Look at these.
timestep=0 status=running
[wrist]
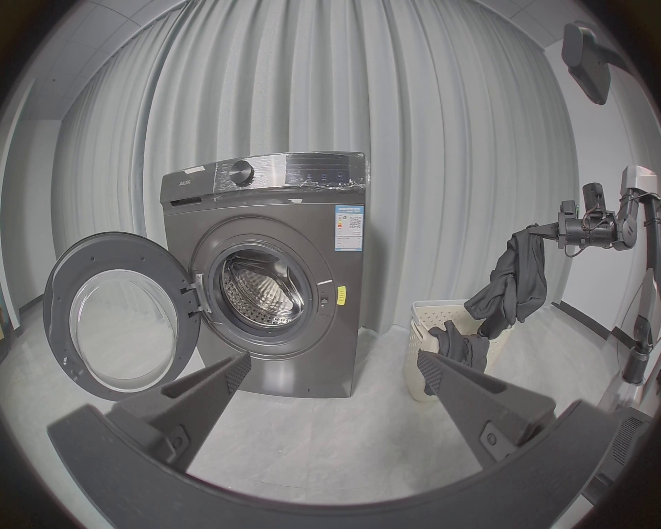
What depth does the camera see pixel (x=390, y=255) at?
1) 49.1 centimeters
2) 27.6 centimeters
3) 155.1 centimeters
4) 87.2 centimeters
4)

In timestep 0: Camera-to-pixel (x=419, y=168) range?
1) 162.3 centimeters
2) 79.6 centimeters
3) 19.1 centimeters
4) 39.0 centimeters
2)

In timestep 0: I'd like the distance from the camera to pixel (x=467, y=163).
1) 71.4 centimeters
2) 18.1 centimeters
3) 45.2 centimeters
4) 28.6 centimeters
1)

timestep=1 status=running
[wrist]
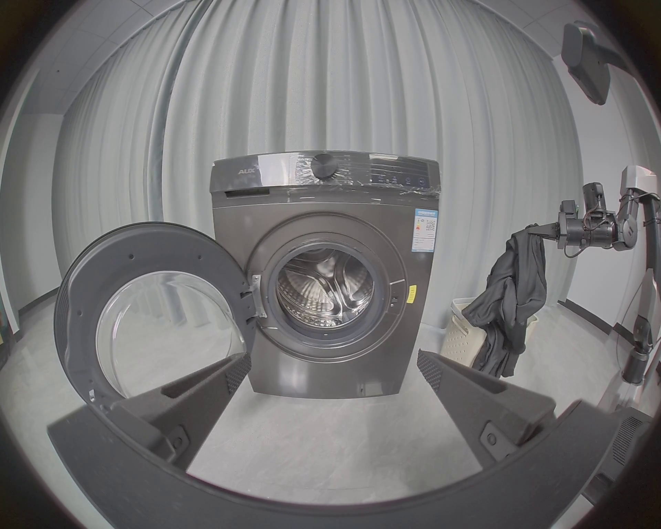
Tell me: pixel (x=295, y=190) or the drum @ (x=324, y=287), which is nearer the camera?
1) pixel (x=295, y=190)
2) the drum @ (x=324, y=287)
1)

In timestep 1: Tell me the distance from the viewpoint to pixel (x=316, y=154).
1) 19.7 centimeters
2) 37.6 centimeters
2)

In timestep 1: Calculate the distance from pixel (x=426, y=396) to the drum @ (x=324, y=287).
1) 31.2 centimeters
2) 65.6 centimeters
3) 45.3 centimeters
2)

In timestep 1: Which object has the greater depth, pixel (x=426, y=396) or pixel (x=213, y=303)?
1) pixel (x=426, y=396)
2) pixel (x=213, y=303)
1)

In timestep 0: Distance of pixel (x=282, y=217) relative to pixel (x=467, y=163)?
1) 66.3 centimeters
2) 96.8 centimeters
2)

